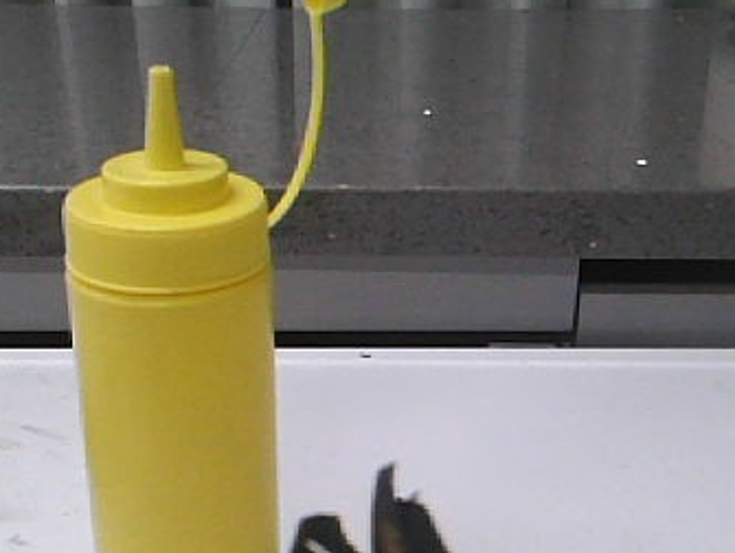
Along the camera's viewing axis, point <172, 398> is 0.323 m out.
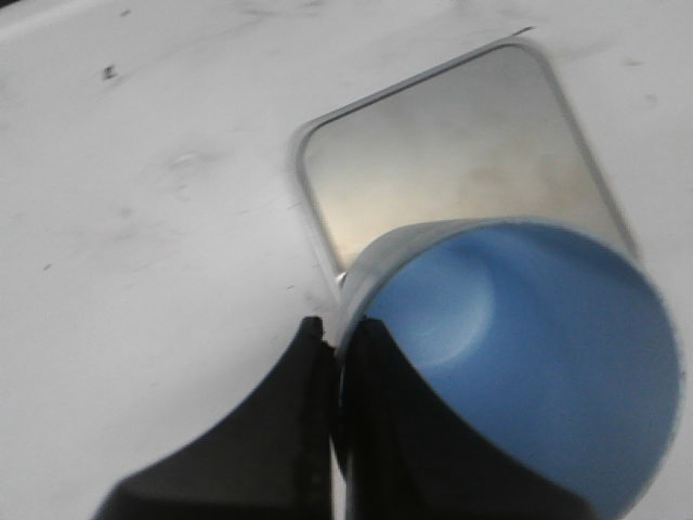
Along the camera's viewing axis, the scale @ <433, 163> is 0.264 m out.
